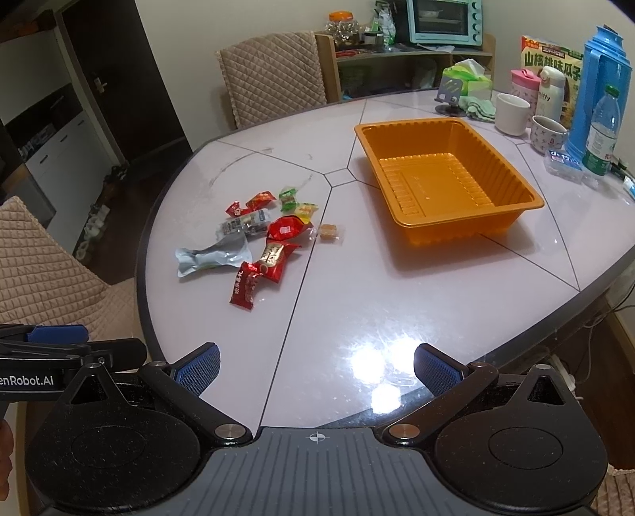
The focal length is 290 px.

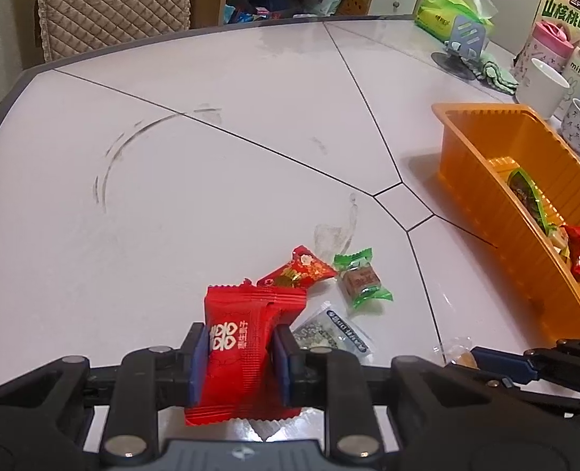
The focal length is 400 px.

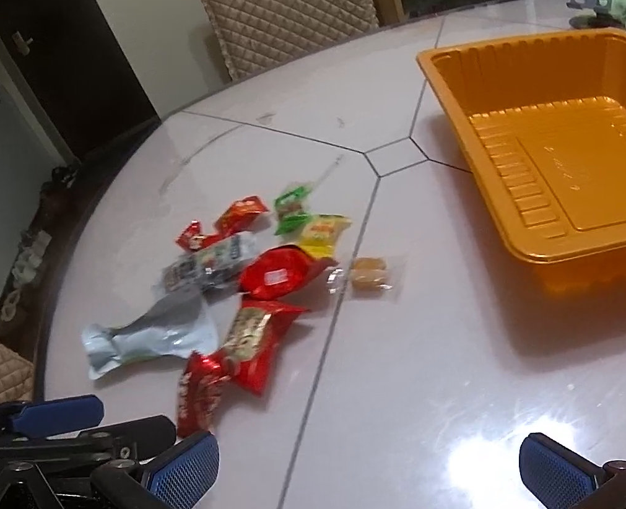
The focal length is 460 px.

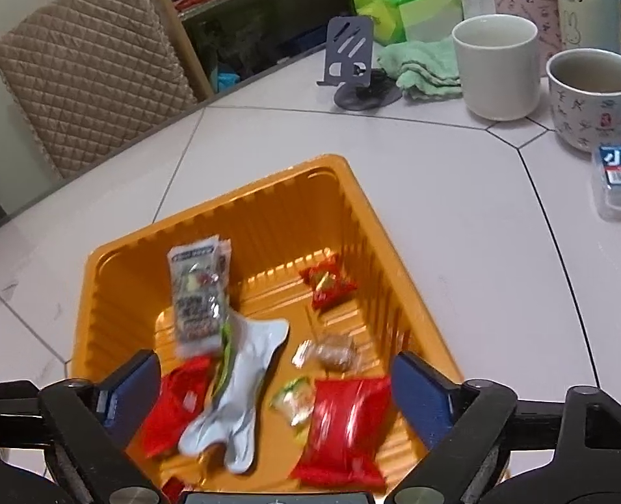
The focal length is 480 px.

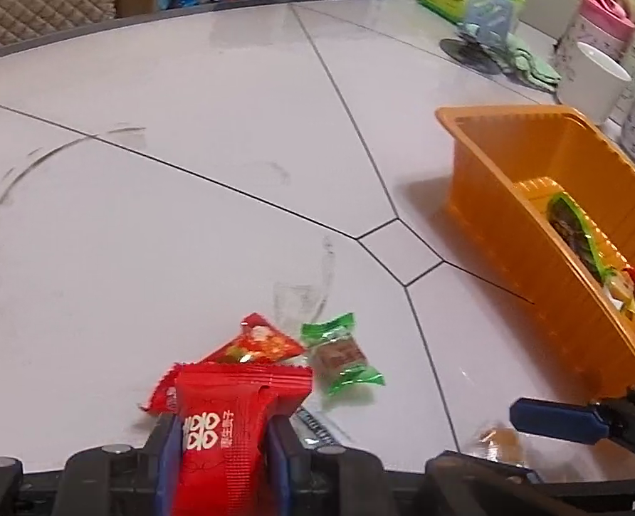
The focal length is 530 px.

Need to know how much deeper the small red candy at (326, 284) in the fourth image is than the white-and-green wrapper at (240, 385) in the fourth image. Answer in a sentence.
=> From the viewpoint, the small red candy at (326, 284) in the fourth image is farther than the white-and-green wrapper at (240, 385) in the fourth image by approximately 2.0 inches.
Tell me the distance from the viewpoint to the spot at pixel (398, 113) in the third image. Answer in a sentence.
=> The picture puts the spot at pixel (398, 113) in the third image at a depth of 17.8 inches.
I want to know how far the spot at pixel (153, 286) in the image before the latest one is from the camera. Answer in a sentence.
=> The spot at pixel (153, 286) in the image before the latest one has a depth from the camera of 14.8 inches.
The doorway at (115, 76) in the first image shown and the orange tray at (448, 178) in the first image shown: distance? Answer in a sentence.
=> The segment joining the doorway at (115, 76) in the first image shown and the orange tray at (448, 178) in the first image shown has a length of 125.5 inches.
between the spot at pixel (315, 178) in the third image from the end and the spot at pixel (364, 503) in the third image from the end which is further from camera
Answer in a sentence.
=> Of the spot at pixel (315, 178) in the third image from the end and the spot at pixel (364, 503) in the third image from the end, the one farther from the camera is the spot at pixel (315, 178) in the third image from the end.
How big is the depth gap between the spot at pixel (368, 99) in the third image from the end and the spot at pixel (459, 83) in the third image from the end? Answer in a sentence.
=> The depth of the spot at pixel (368, 99) in the third image from the end minus the depth of the spot at pixel (459, 83) in the third image from the end comes out to 4.3 inches.
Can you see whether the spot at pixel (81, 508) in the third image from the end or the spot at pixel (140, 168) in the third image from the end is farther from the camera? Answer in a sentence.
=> Measured from the camera, the farther of the spot at pixel (81, 508) in the third image from the end and the spot at pixel (140, 168) in the third image from the end is the spot at pixel (140, 168) in the third image from the end.
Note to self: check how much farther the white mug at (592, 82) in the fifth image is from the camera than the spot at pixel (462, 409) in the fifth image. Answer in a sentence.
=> The white mug at (592, 82) in the fifth image is farther from the camera than the spot at pixel (462, 409) in the fifth image by 11.7 inches.
